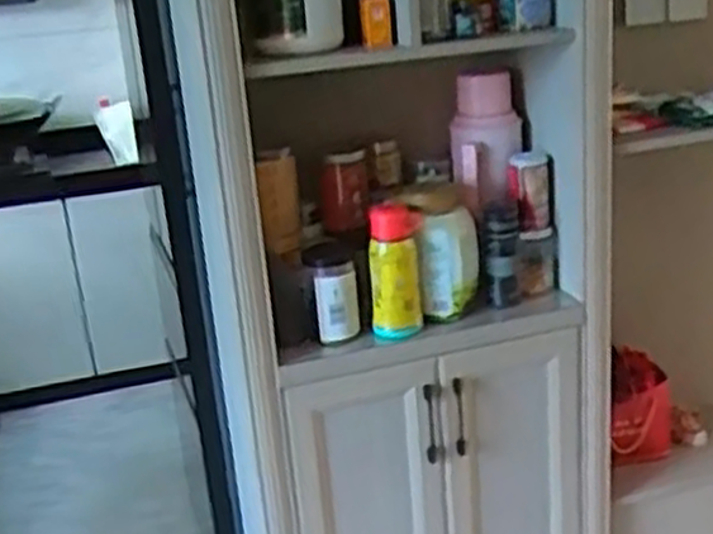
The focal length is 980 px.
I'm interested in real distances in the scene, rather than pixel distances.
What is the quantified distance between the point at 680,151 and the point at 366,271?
1.966 ft

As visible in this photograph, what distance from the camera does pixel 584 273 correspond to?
166.6 centimetres

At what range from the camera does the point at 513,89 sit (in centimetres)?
164.2

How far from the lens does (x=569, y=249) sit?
5.467ft

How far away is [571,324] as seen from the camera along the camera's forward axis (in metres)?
1.628

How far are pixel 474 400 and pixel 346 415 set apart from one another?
0.709 ft

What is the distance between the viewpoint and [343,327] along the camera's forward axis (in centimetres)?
158.0

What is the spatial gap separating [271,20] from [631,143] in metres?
0.642

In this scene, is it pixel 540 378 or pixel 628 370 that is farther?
pixel 628 370

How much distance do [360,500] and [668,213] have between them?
29.67 inches

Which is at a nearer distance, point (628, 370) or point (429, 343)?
point (429, 343)

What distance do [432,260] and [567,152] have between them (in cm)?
31.5

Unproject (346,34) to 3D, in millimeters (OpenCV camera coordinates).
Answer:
(-16, -373, 1572)

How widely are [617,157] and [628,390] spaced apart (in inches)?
18.29

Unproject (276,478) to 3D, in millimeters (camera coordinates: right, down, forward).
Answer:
(-146, 388, 1797)

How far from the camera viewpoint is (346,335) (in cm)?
159.3

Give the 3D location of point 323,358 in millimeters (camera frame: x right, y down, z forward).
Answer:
(-52, 146, 1559)

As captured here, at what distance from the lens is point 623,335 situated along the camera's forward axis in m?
1.907

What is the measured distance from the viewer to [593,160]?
5.439ft

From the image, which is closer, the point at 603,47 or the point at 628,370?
the point at 603,47

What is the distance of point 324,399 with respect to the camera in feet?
5.169
